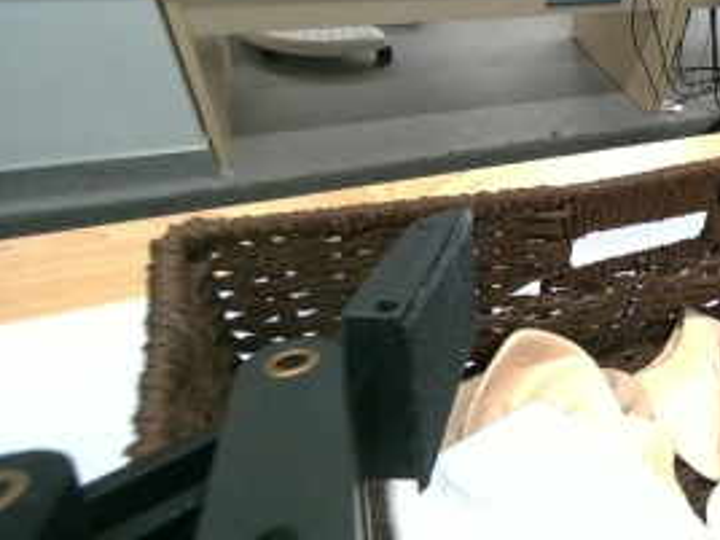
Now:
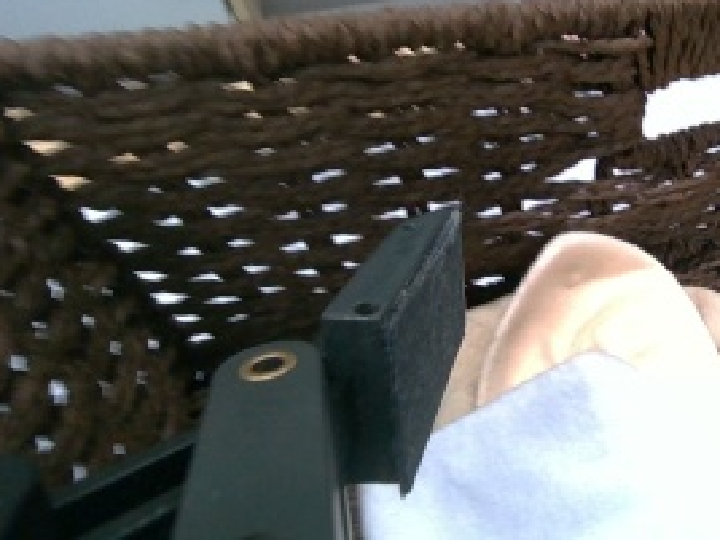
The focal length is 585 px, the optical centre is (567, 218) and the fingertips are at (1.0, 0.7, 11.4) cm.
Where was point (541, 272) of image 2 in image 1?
[504, 355]
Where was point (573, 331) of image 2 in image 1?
[524, 397]
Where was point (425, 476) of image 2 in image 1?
[433, 481]
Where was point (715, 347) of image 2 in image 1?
[621, 409]
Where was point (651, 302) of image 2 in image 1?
[577, 377]
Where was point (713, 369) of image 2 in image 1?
[619, 422]
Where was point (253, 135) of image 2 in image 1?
[336, 267]
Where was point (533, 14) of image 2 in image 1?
[505, 200]
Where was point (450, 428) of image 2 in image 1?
[447, 450]
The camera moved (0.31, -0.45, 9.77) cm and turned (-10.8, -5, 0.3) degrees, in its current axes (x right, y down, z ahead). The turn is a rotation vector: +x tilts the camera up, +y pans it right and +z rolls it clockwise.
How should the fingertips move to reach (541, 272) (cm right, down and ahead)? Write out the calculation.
Match in image 1: (504, 355)
Lens distortion: small
With the camera's turn undone = (504, 355) rotated by (10.8, 5, -0.3) degrees = (557, 242)
Disparity in y = 242 - 272 = -30 px
Pixels from centre = 242 - 218 = 24 px
Depth = (focal length * move down - pixels from centre * move ahead) / disparity = (585 * (-0.45) - 24 * 9.77) / (-30) = (-263.25 - 234.48) / (-30) = -497.73 / (-30) = 16.6 cm
Right of the camera = (x - centre x) * depth / focal length = (541 - 567) * 16.6 / 585 = -0.7 cm
Down from the camera = (y - centre y) * depth / focal length = (272 - 218) * 16.6 / 585 = 1.5 cm
Offset = (right, down, depth) - fingertips = (-0.7, 1.5, 16.6) - (1.0, 0.7, 11.4) = (-1.7, 0.8, 5.2) cm
Would the fingertips close on that exact spot? no
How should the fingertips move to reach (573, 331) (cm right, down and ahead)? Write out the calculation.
Match in image 1: (524, 397)
Lens distortion: small
With the camera's turn undone = (524, 397) rotated by (10.8, 5, -0.3) degrees = (577, 281)
Disparity in y = 281 - 331 = -50 px
Pixels from centre = 281 - 218 = 63 px
Depth = (focal length * move down - pixels from centre * move ahead) / disparity = (585 * (-0.45) - 63 * 9.77) / (-50) = (-263.25 - 615.51) / (-50) = -878.76 / (-50) = 17.6 cm
Right of the camera = (x - centre x) * depth / focal length = (573 - 567) * 17.6 / 585 = 0.2 cm
Down from the camera = (y - centre y) * depth / focal length = (331 - 218) * 17.6 / 585 = 3.4 cm
Offset = (right, down, depth) - fingertips = (0.2, 3.4, 17.6) - (1.0, 0.7, 11.4) = (-0.8, 2.7, 6.2) cm
Would the fingertips close on that exact spot? no
